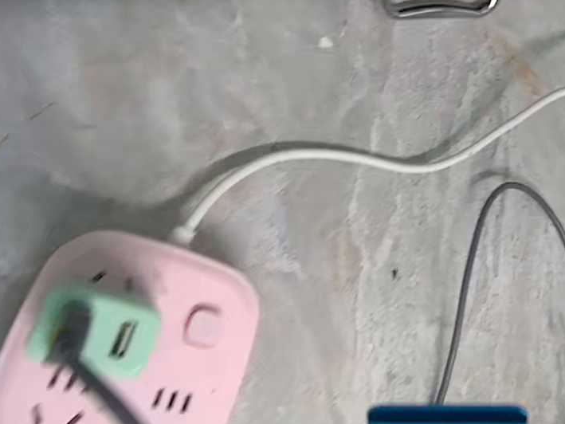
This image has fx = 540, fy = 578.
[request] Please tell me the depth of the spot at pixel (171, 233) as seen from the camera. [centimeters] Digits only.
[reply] 30.3
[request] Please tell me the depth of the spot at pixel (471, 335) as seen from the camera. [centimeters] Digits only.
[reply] 36.5
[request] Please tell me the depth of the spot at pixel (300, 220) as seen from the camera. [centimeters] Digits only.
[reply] 33.8
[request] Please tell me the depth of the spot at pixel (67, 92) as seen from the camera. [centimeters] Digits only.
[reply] 31.2
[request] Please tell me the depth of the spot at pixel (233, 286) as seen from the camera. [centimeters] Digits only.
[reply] 29.6
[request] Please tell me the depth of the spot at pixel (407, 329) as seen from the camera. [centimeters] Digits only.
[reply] 35.2
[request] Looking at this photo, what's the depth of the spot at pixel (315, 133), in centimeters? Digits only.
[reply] 34.4
